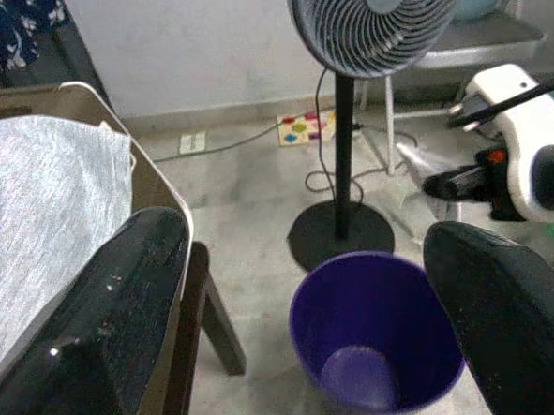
### Which is further into the scene, the surface at [369, 39] or the surface at [8, 35]?
surface at [8, 35]

### Camera distance of the surface at [475, 329]? Measure in inches. Number only.
3.1

### Relative to the camera, is the surface at [381, 174] nearer than the surface at [22, 119]?
No.

### Tell me: the surface at [520, 216] or the surface at [459, 230], which is nearer the camera?
surface at [459, 230]

### If you measured straight from the surface at [381, 174] to the surface at [459, 230] with a ruler, what would you get? Measure in inches. Number only.
47.5

### Tell me how far it is between the surface at [8, 35] and the surface at [369, 39]. Measure in inches. Number only.
27.7

